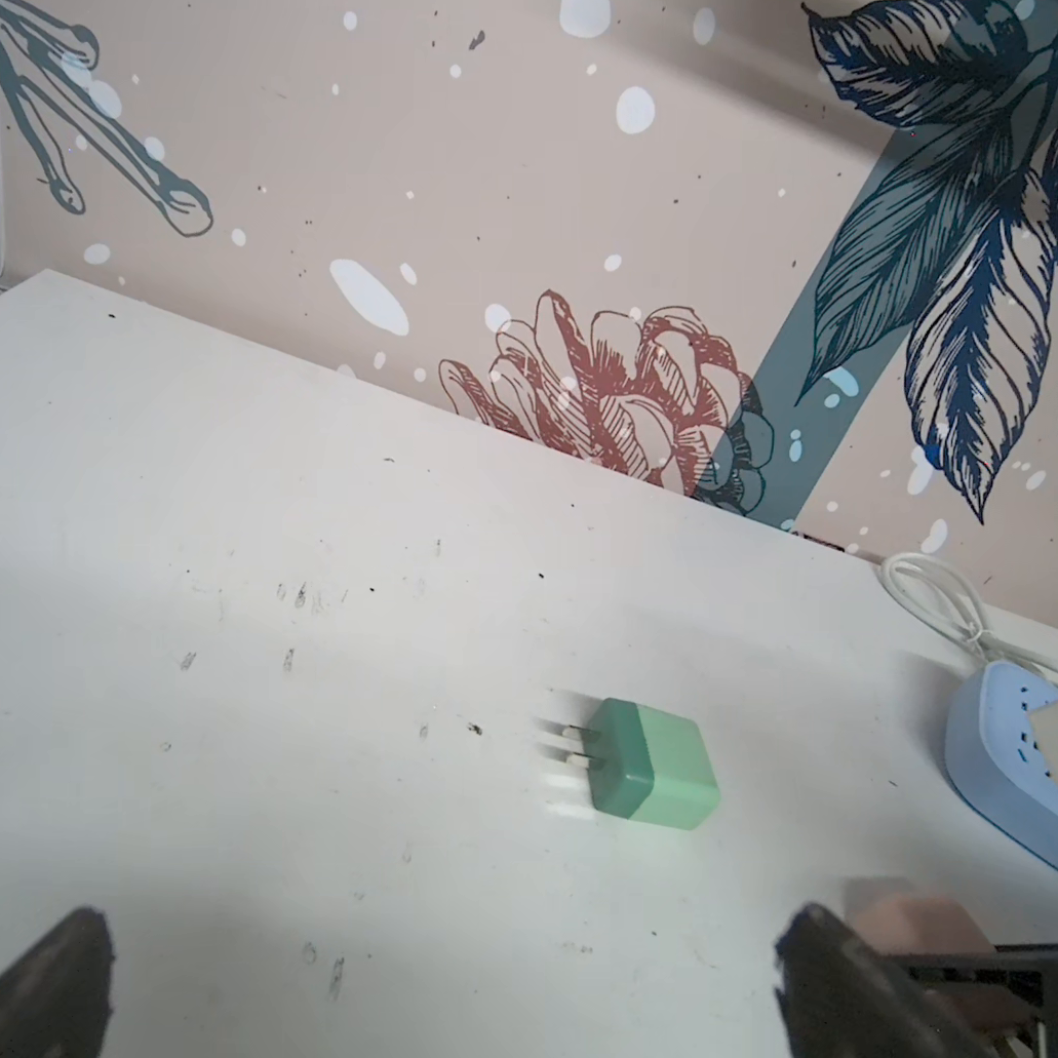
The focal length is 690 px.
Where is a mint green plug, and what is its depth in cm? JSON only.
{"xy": [655, 783], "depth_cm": 27.3}
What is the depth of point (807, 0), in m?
0.387
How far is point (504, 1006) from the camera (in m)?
0.221
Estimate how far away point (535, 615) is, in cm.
36.6
